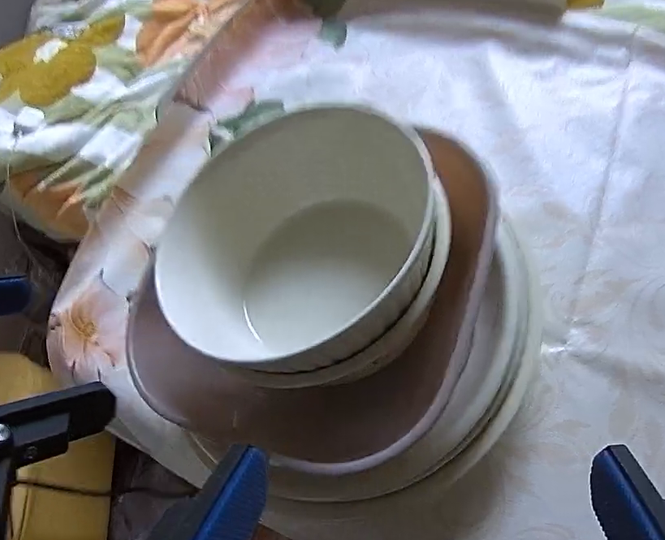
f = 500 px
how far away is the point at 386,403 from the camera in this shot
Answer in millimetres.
174 mm

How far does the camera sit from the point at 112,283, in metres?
0.360 m

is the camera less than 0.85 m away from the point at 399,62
yes

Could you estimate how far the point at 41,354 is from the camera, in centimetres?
118.4 cm

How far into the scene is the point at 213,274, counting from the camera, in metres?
0.231 m

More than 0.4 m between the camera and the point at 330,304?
no

